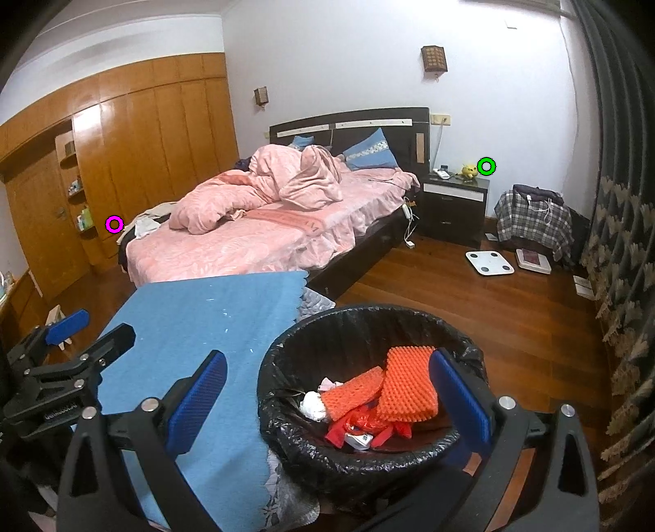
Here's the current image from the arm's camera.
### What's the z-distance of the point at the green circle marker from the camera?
It's roughly 1.56 m from the lens.

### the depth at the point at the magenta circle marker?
Roughly 2.21 m.

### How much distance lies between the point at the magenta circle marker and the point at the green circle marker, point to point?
3.94 m or so.

